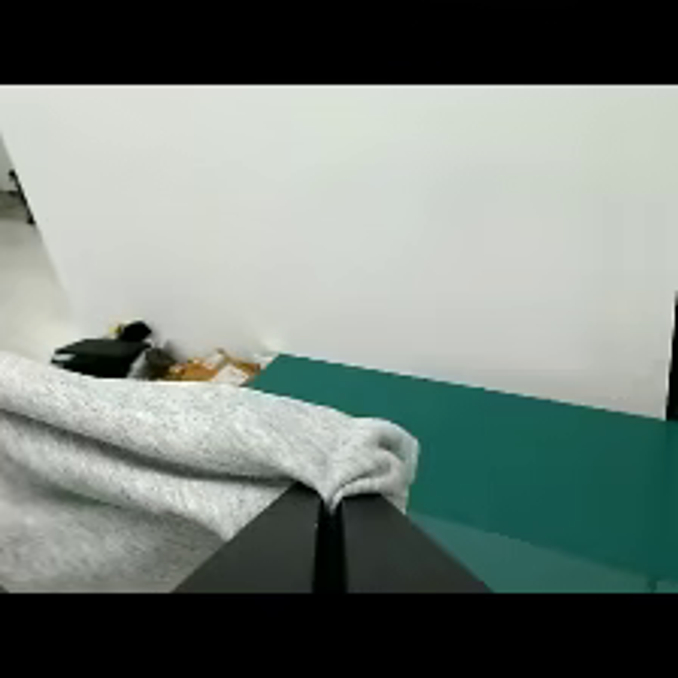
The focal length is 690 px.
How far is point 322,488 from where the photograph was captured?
146mm

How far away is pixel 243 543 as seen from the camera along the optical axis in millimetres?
123

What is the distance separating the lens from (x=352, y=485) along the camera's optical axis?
0.14 m

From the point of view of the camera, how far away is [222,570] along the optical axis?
0.368 feet

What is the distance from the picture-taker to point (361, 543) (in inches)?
4.91

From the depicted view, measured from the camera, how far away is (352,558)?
0.397 feet

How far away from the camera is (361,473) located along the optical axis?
0.14m

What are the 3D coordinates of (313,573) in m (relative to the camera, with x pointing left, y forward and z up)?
(-0.003, 0.114, -0.032)

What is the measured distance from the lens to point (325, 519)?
144mm

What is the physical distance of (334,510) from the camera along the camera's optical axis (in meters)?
0.14
